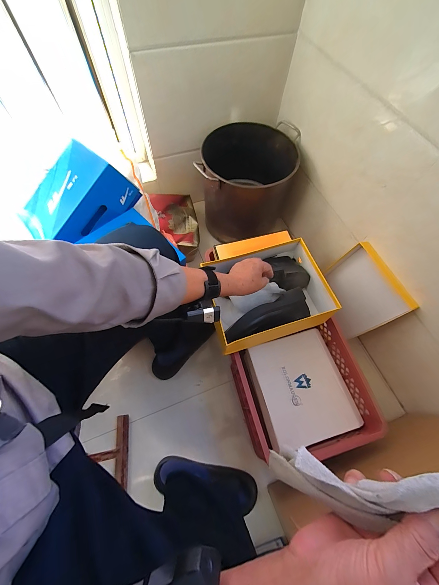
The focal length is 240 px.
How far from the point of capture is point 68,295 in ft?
0.764

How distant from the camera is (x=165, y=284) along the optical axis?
330 mm

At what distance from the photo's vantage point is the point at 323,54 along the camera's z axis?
0.668 m

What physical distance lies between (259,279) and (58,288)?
0.370m

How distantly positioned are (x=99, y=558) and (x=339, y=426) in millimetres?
569

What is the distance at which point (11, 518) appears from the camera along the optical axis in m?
0.185

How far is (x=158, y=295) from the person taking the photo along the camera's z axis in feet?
1.064

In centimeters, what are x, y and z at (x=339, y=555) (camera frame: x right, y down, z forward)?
(8.8, 19.4, 17.7)

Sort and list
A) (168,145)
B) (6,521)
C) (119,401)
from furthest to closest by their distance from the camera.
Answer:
1. (168,145)
2. (119,401)
3. (6,521)

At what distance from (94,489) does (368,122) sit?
956 mm

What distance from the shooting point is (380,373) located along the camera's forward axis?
2.625 feet

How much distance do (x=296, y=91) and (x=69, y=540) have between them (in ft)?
3.897

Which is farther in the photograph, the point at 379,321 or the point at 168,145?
the point at 168,145

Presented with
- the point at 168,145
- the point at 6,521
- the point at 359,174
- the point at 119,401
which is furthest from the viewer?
the point at 168,145

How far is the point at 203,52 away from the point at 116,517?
109.1 centimetres

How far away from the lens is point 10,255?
19.1 centimetres

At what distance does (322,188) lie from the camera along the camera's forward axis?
32.56 inches

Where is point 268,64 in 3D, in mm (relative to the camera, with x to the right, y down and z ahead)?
(158, -732, 773)

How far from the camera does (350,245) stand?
77.3 centimetres

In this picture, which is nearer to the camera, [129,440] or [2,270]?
[2,270]

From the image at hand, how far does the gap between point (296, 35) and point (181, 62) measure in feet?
1.200

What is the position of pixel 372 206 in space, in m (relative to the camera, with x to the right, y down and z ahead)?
(0.429, -0.243, 0.674)
